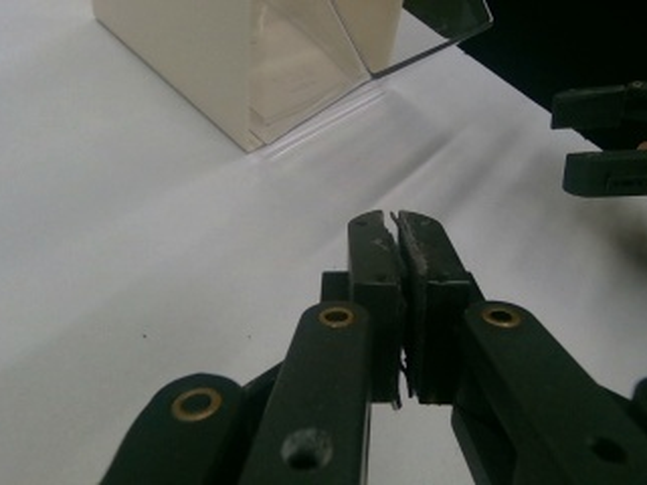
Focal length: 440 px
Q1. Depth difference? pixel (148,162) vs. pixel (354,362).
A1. 147 mm

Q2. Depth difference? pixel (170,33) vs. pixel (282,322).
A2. 36 mm

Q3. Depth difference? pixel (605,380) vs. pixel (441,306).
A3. 135 mm

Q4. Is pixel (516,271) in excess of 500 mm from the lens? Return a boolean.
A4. false

